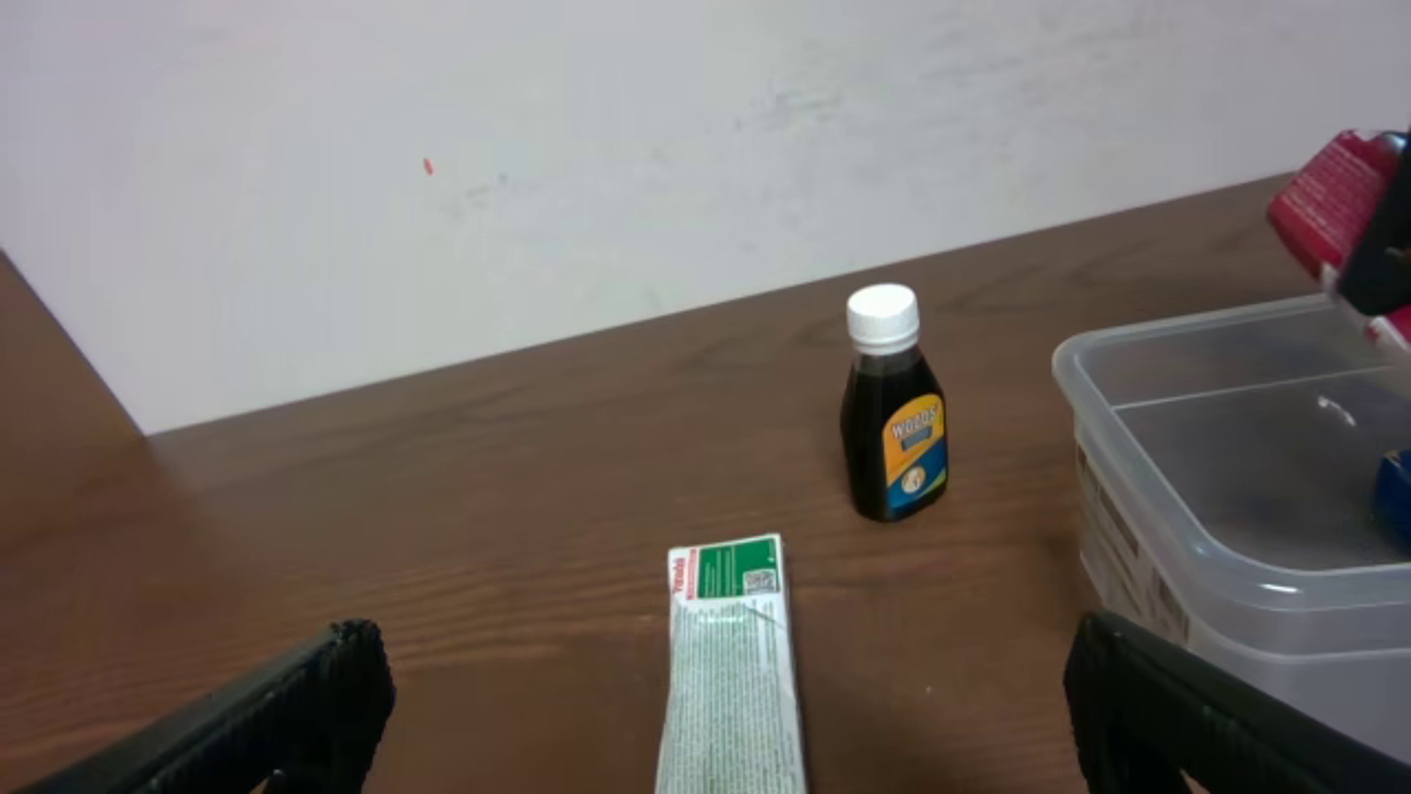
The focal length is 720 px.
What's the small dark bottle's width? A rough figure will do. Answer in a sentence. I'd put it at 5 cm.
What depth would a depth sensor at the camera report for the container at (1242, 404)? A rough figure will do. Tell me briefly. Depth: 28 cm.
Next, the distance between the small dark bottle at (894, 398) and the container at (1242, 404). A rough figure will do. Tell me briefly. roughly 13 cm
